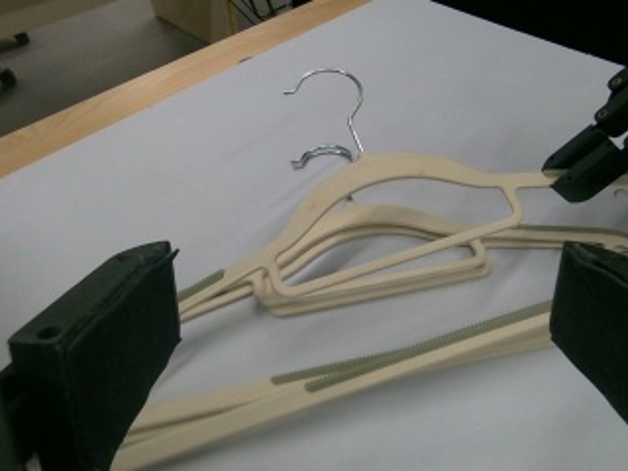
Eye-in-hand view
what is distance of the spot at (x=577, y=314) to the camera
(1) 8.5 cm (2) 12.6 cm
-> (1)
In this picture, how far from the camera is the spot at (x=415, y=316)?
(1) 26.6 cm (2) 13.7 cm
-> (1)
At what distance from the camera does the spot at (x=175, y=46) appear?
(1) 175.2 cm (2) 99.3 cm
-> (1)
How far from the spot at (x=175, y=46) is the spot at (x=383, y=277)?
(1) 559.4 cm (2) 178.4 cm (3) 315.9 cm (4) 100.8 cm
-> (2)
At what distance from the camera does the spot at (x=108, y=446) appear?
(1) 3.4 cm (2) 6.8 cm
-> (2)
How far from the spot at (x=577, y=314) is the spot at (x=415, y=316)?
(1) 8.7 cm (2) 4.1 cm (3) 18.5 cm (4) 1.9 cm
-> (3)
